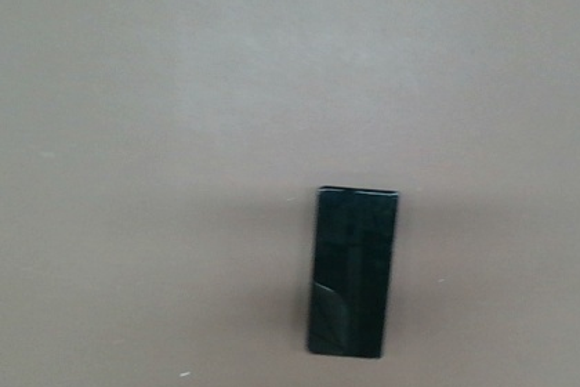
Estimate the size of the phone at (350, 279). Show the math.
Real size ≈ 15.6 cm
Edge pixels: (344, 355), (358, 190)
Apparent size = √((358 − 344)² + (355 − 190)²) = 166 px
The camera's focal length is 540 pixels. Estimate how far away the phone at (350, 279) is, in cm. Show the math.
Distance from the camera = focal length × real size ÷ apparent size = 540 × 15.6 ÷ 166 = 50.7 cm
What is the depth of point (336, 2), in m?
0.44
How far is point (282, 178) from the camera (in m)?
0.47
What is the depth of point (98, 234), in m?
0.48
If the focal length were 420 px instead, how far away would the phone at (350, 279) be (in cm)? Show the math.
Distance from the camera = focal length × real size ÷ apparent size = 420 × 15.6 ÷ 166 = 39.5 cm
